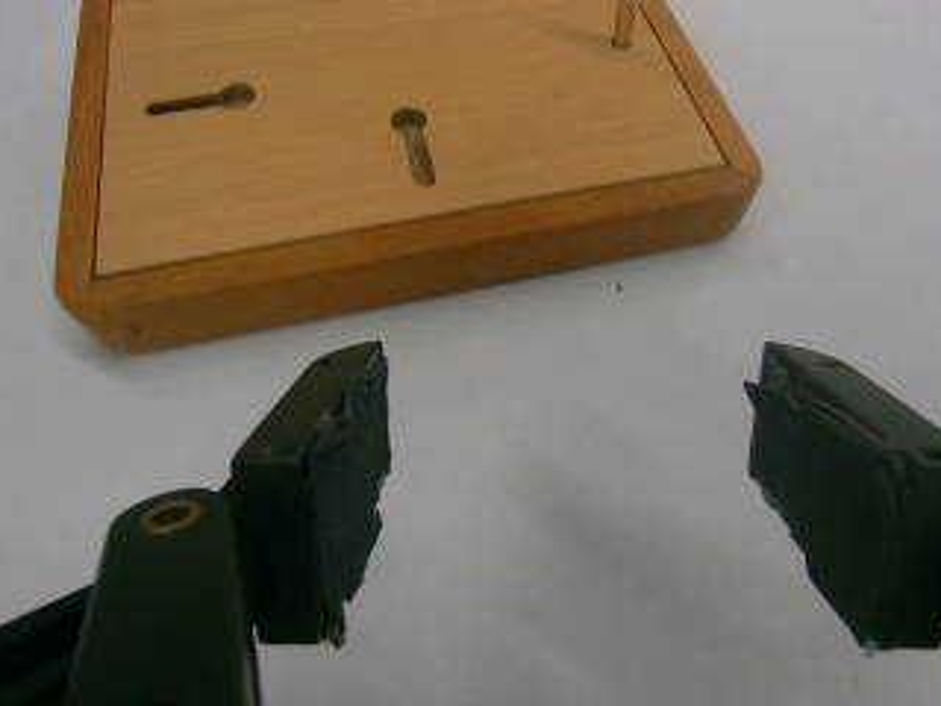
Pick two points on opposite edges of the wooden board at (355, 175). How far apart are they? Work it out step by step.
Actual span ~ 17.3 cm
Edge pixels: (66, 175), (757, 175)
Span in the image = 757 - 66 = 691 px
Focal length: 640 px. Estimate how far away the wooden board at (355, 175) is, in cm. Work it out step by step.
Distance = focal length * actual span / span in the image = 640 * 17.3 / 691 = 16.0 cm
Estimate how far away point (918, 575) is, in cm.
6.9
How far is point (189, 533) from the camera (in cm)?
6.4
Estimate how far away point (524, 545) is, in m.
0.139
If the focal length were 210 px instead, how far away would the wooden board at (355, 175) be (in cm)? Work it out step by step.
Distance = focal length * actual span / span in the image = 210 * 17.3 / 691 = 5.3 cm
